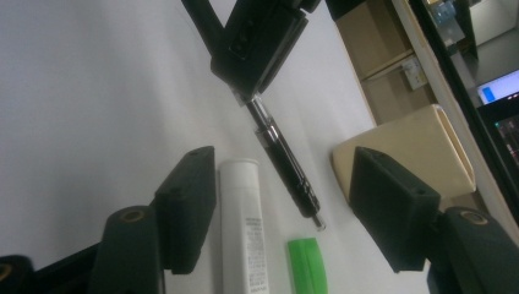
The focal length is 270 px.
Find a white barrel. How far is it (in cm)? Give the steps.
Pixel: (242, 227)
Endpoints: (221, 227), (262, 226)
Apparent size = √((262 − 221)² + (227 − 226)²) = 41 px
Physical size ≈ 2.4 cm
Depth = focal length × physical size ÷ apparent size = 270 × 2.4 ÷ 41 = 15.8 cm
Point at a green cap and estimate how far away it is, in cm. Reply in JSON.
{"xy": [309, 266], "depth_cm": 18.8}
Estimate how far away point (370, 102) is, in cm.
169.4
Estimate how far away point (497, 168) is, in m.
1.121
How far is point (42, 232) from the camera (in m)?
0.103
